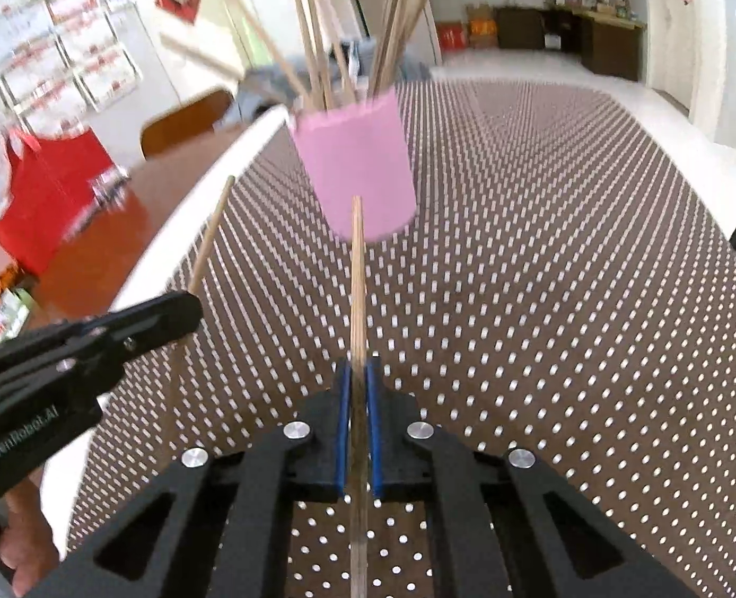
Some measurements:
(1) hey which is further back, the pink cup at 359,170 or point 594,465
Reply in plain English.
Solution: The pink cup at 359,170, it's more distant.
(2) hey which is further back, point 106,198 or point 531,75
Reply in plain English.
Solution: Point 531,75, it's more distant.
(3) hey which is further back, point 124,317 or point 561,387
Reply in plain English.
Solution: Point 561,387, it's more distant.
